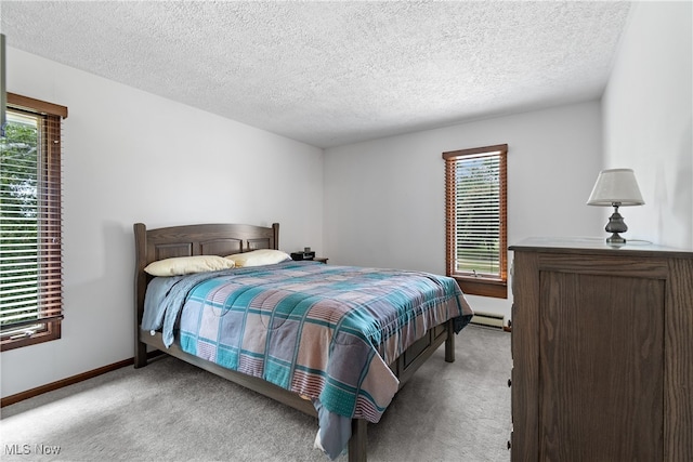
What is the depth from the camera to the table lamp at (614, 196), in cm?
136.5
